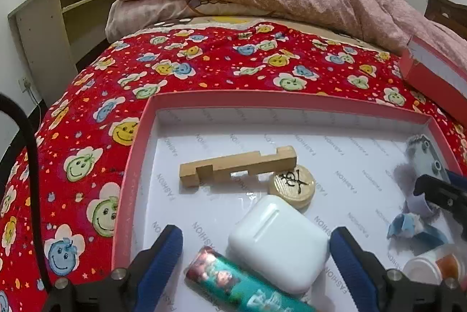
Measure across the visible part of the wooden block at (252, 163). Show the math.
Actual size ≈ 7.5 cm
Edges: (179, 176), (296, 156)
Apparent size = √((296 - 179)² + (176 - 156)²) = 119 px
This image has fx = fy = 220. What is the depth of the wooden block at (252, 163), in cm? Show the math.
Distance = focal length · actual size / apparent size = 220 · 7.5 / 119 = 13.9 cm
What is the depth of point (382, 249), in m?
0.136
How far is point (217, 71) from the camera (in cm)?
25.3
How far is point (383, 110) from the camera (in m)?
0.178
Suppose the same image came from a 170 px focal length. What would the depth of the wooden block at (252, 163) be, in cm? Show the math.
Distance = focal length · actual size / apparent size = 170 · 7.5 / 119 = 10.7 cm
